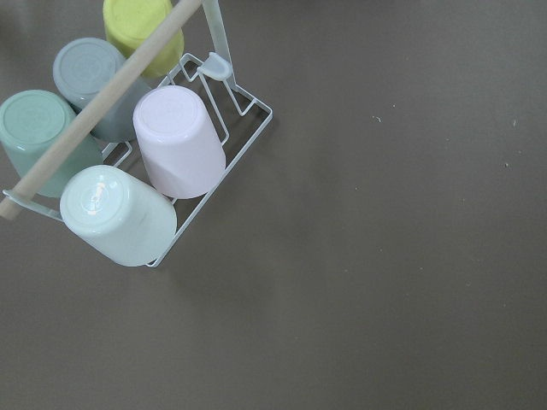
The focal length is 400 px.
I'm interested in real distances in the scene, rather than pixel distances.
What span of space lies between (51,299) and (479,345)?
472 millimetres

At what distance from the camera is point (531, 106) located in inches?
19.23

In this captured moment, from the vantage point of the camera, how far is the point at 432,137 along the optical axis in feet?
1.572

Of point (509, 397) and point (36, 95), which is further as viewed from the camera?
point (509, 397)

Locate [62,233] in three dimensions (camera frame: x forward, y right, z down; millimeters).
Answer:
(453, -241, 30)

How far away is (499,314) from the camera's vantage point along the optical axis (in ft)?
1.438

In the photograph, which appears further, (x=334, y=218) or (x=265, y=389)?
(x=334, y=218)

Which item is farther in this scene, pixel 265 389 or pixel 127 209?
pixel 265 389

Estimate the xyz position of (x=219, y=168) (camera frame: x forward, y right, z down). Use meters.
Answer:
(0.373, -0.051, -0.036)

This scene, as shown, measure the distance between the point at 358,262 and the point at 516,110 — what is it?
10.83 inches

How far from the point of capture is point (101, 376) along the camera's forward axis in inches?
16.63

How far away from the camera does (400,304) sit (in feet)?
1.442

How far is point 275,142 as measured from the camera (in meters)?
0.477

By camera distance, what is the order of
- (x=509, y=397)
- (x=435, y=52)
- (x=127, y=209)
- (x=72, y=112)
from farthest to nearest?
(x=435, y=52) → (x=509, y=397) → (x=72, y=112) → (x=127, y=209)

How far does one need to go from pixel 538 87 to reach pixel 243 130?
0.372m

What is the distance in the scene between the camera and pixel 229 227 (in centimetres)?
45.6

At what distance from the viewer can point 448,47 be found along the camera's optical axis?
504 mm

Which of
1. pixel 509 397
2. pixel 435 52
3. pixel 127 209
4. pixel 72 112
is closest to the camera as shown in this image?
pixel 127 209

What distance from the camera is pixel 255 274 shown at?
0.445m

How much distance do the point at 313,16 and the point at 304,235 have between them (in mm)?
283

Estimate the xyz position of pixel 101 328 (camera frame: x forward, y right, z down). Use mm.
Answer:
(432, -188, 132)

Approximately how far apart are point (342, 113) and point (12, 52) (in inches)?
16.51

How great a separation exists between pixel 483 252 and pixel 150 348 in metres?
0.385
